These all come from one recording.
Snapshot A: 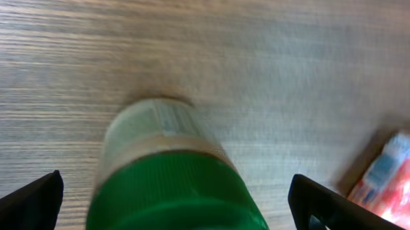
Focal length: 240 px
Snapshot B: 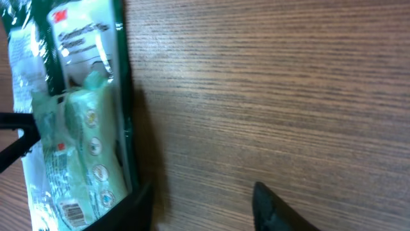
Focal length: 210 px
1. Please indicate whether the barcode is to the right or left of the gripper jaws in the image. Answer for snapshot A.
right
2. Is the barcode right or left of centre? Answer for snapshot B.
left
